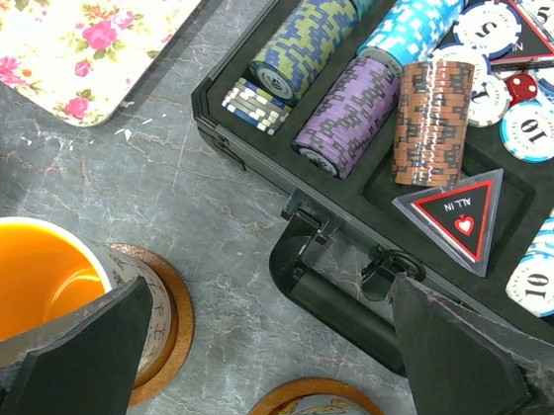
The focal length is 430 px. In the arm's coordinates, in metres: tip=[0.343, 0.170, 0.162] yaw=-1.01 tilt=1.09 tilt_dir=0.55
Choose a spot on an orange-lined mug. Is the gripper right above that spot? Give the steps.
Orange-lined mug: pixel (13, 272)
Where the gripper would land: (264, 306)
Error right in the picture ≈ -0.133 m
Error up in the picture ≈ 0.012 m
Picture right, in the arm's axes = (cos(yaw), sin(yaw)) = (cos(-1.01), sin(-1.01)) = (0.532, -0.847)
Picture up, in the arm's axes = (-sin(yaw), cos(yaw)) = (0.847, 0.532)
Move = error right * picture right + error up * picture up = -0.133 * (0.532, -0.847) + 0.012 * (0.847, 0.532) = (-0.061, 0.119) m
Goal = tip + move = (0.343, 0.170) + (-0.061, 0.119) = (0.282, 0.289) m
Distance to move = sqrt((-0.061)^2 + 0.119^2) = 0.134 m
Lined up (within 0.02 m)? 0.134 >= 0.02, so no
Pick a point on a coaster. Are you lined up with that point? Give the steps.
Coaster: pixel (316, 385)
Where the gripper would land: (264, 306)
Error right in the picture ≈ 0.034 m
Error up in the picture ≈ -0.052 m
Picture right, in the arm's axes = (cos(yaw), sin(yaw)) = (cos(-1.01), sin(-1.01)) = (0.532, -0.847)
Picture up, in the arm's axes = (-sin(yaw), cos(yaw)) = (0.847, 0.532)
Move = error right * picture right + error up * picture up = 0.034 * (0.532, -0.847) + (-0.052) * (0.847, 0.532) = (-0.026, -0.056) m
Goal = tip + move = (0.343, 0.170) + (-0.026, -0.056) = (0.317, 0.114) m
Distance to move = sqrt((-0.026)^2 + (-0.056)^2) = 0.062 m
Lined up (within 0.02 m)? 0.062 >= 0.02, so no
